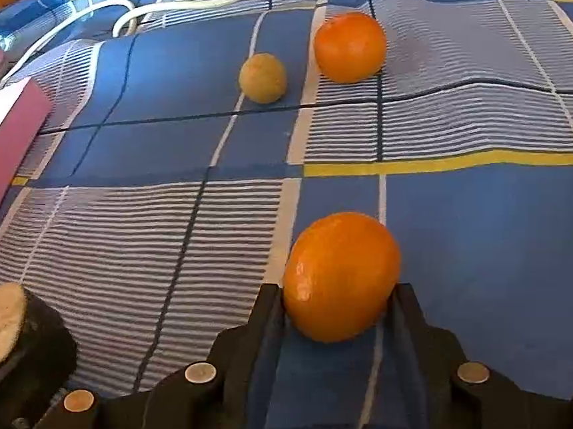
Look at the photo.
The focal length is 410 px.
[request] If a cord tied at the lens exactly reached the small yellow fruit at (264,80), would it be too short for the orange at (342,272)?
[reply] no
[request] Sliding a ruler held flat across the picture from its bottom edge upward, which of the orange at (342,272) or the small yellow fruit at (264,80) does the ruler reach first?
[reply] the orange
